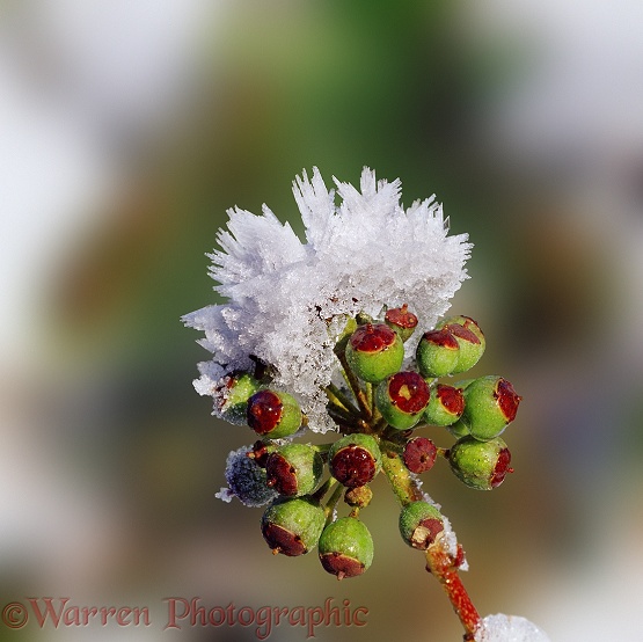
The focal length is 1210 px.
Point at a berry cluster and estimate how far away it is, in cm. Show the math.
Location: (370, 439)
Endpoints: (245, 502), (499, 377)
Size in the image = √((499 - 245)² + (502 - 377)²) = 283 px
Real size ≈ 3.1 cm
Depth = focal length · real size / size in the image = 1210 · 3.1 / 283 = 13.3 cm
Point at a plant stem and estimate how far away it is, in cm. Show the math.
Location: (453, 584)
Endpoints: (436, 538), (473, 639)
Size in the image = √((473 - 436)² + (639 - 538)²) = 108 px
Real size ≈ 1.1 cm
Depth = focal length · real size / size in the image = 1210 · 1.1 / 108 = 12.3 cm
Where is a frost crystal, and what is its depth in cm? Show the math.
Location: (322, 282)
Endpoints: (195, 381), (443, 217)
Size in the image = √((443 - 195)² + (381 - 217)²) = 297 px
Real size ≈ 3.2 cm
Depth = focal length · real size / size in the image = 1210 · 3.2 / 297 = 13.0 cm
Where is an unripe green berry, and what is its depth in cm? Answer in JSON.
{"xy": [480, 462], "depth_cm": 13.4}
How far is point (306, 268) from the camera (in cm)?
12.9
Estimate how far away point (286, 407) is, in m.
0.129
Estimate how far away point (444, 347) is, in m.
0.132
